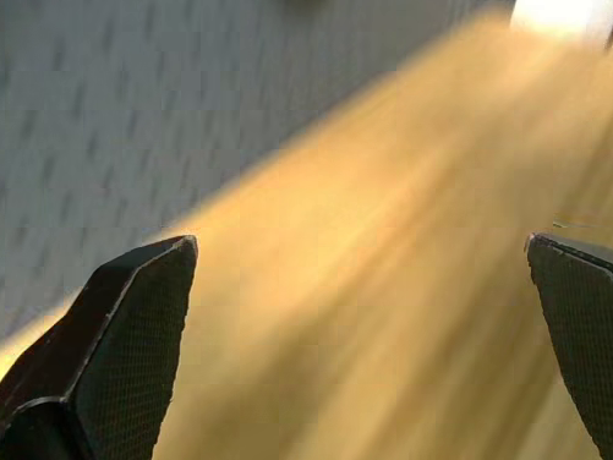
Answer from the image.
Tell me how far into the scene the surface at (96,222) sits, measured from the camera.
about 29.7 centimeters

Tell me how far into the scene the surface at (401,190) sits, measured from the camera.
about 34.2 centimeters

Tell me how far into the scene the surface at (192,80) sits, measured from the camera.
about 29.6 centimeters

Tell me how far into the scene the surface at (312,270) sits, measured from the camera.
about 29.6 centimeters

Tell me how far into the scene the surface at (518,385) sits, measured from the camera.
about 24.7 centimeters

